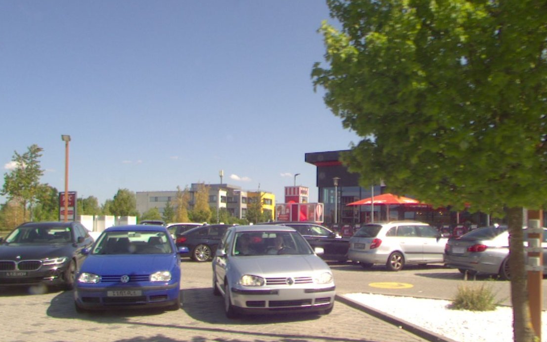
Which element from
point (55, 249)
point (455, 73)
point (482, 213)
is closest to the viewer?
point (455, 73)

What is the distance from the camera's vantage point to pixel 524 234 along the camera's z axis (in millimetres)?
3593

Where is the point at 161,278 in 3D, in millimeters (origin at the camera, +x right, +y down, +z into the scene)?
(-1810, 1684, 7812)

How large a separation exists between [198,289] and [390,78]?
8761 millimetres

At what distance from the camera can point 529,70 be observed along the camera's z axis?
8.96 feet

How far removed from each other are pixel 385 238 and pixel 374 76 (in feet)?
39.8

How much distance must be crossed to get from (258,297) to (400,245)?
888cm

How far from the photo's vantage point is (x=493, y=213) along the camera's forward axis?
3.39m

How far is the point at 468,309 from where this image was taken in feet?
25.1

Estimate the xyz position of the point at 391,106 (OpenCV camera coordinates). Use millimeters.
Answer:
(712, -369, 2957)

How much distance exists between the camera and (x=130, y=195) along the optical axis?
207 ft

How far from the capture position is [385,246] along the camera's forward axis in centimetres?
1455

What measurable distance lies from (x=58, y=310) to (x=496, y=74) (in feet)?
25.7

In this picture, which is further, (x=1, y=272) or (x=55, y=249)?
(x=55, y=249)

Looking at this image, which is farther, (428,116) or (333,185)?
(333,185)

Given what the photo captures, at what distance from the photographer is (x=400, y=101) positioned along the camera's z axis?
2968 millimetres

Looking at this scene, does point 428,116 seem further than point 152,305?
No

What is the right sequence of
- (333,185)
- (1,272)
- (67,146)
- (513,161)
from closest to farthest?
(513,161) → (1,272) → (67,146) → (333,185)

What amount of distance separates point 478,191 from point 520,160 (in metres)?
0.37

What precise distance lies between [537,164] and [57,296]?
30.8ft

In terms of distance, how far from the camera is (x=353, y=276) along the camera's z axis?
13283 millimetres

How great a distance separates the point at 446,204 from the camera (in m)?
3.41

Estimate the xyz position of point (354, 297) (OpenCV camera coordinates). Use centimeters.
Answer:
(159, 238, 929)
